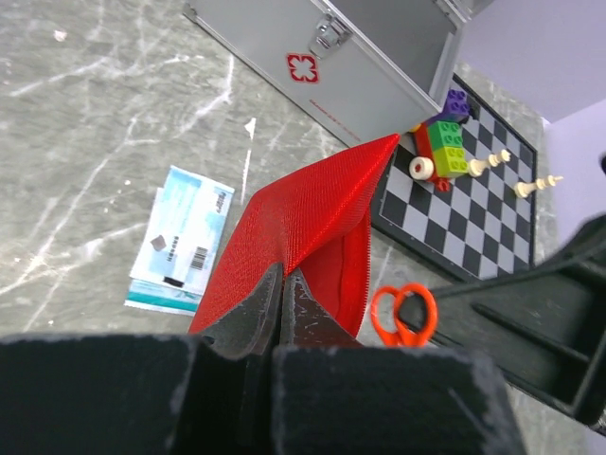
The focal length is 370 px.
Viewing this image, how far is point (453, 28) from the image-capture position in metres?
0.424

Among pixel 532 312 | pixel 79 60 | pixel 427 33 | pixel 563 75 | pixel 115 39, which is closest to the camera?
pixel 532 312

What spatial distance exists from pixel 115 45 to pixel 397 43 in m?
0.280

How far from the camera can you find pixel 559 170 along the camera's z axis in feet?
2.381

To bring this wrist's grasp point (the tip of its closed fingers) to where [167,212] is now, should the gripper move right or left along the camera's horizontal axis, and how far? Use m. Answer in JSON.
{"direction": "left", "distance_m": 0.108}

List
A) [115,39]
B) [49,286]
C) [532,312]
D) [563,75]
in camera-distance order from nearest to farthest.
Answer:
[532,312] → [49,286] → [115,39] → [563,75]

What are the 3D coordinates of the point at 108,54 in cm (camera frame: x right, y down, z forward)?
(-17.0, -15.4, 32.3)

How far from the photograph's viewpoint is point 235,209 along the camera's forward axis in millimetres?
351

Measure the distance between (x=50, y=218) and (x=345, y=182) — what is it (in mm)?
232

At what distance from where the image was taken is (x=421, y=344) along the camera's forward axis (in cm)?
17.2

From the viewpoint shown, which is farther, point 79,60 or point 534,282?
point 79,60

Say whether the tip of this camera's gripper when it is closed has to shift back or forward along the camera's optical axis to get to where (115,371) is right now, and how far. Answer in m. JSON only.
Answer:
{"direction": "back", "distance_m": 0.117}

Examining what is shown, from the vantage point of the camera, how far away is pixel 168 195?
31.7 centimetres

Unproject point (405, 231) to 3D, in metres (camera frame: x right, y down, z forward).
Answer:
(0.121, 0.002, 0.433)

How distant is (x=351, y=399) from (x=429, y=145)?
46.1cm

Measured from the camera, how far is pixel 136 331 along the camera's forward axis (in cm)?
28.4

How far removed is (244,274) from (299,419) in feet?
0.463

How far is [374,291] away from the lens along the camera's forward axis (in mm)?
415

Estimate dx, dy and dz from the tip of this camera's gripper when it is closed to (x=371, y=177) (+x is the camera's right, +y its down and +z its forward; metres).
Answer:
(0.038, -0.042, 0.021)

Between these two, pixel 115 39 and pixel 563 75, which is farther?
pixel 563 75

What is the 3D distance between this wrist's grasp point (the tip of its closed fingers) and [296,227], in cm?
2.0

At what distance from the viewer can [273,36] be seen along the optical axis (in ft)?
1.156

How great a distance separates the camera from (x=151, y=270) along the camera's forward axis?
0.294m

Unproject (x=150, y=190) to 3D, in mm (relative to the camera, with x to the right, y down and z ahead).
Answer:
(-129, -34, 314)

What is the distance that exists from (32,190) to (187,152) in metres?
0.124

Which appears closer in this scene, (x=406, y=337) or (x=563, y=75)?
(x=406, y=337)

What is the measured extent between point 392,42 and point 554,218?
496 millimetres
